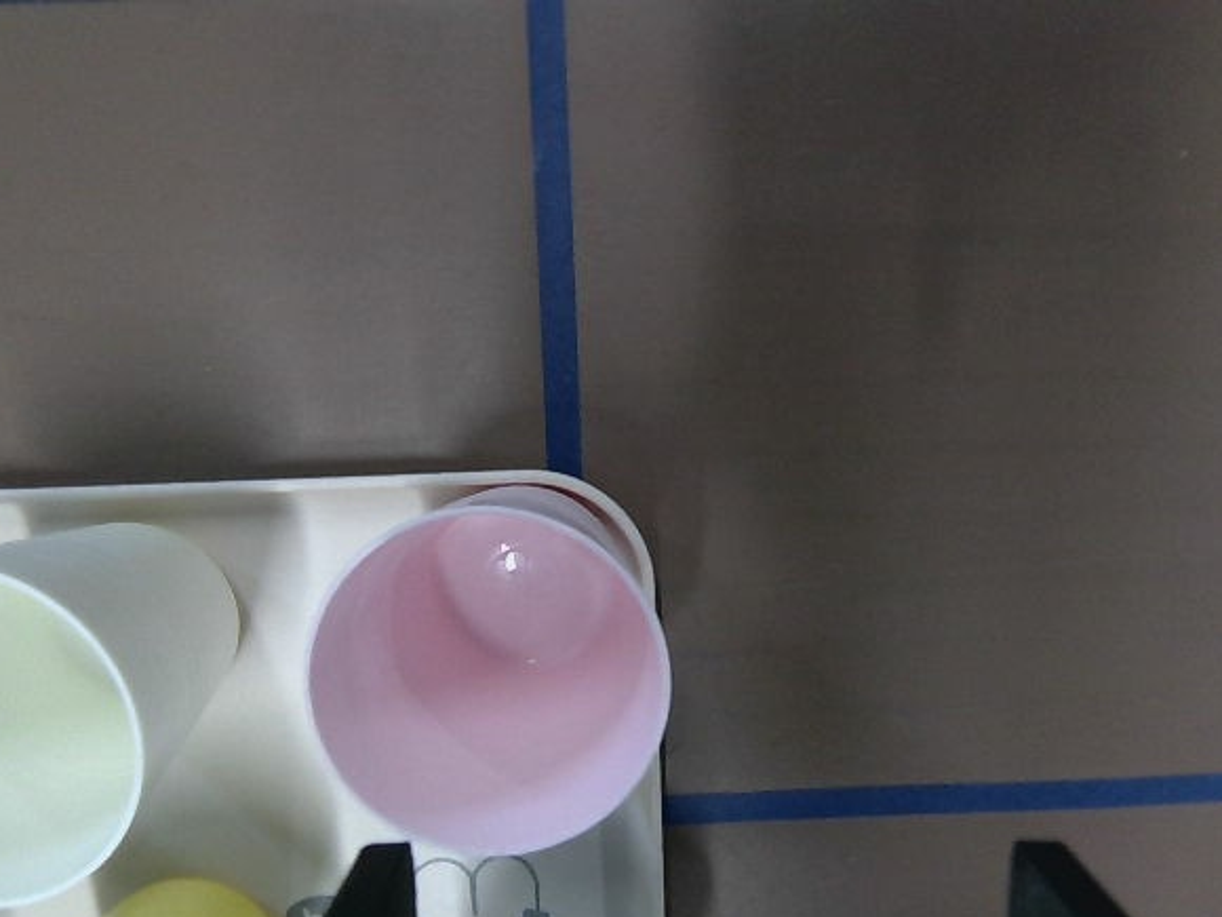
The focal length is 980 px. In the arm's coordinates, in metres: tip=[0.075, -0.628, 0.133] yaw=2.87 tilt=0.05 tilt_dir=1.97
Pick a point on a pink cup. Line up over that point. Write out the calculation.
Pink cup: pixel (487, 669)
Going straight down, the gripper lands at: (675, 633)
Error right in the picture ≈ -0.055 m
Error up in the picture ≈ -0.006 m
Picture right, in the arm's axes = (cos(yaw), sin(yaw)) = (cos(2.87), sin(2.87)) = (-0.963, 0.268)
Picture up, in the arm's axes = (-sin(yaw), cos(yaw)) = (-0.268, -0.963)
Move = error right × picture right + error up × picture up = -0.055 × (-0.963, 0.268) + (-0.006) × (-0.268, -0.963) = (0.055, -0.009) m
New position = tip + move = (0.075, -0.628) + (0.055, -0.009) = (0.130, -0.637) m
Length of the move = √(0.055² + (-0.009)²) = 0.056 m
Lined up to begin with (within 0.02 m)? 0.056 ≥ 0.02, so no
